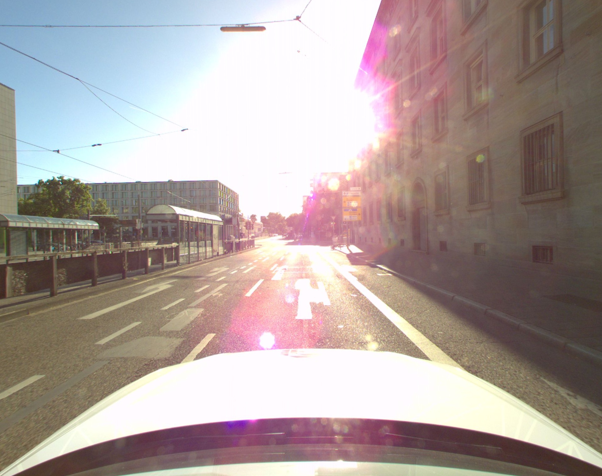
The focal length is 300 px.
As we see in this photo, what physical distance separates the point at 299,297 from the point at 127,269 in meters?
6.81

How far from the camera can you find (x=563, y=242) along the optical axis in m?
8.75

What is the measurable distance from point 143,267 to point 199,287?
385 centimetres

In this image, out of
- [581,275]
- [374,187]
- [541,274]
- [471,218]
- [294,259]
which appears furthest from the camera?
[374,187]

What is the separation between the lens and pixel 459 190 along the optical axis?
14346 millimetres

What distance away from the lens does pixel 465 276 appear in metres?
9.43

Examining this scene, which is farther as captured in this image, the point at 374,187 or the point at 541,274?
the point at 374,187

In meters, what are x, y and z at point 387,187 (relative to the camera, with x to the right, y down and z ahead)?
(7.55, -4.34, 26.34)

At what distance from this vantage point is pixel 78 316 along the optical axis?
584 cm

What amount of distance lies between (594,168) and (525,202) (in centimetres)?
246

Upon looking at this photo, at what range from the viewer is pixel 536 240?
9.71 m

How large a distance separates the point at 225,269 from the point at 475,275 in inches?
382

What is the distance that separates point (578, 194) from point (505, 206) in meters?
2.93

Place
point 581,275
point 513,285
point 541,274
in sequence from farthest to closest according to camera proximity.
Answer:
point 541,274, point 581,275, point 513,285

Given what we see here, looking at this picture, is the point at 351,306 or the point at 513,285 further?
the point at 513,285

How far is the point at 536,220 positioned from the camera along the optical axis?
9664 millimetres

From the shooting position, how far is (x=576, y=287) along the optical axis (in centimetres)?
693

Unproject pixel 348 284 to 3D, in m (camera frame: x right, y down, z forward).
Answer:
(1.47, 1.40, 9.39)

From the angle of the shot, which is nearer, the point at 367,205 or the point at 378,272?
the point at 378,272

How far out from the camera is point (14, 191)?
42376 mm

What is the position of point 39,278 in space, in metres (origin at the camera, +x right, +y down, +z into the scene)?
(-6.06, 0.93, 7.02)

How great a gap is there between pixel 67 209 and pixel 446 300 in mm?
84081

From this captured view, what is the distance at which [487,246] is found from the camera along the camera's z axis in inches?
485
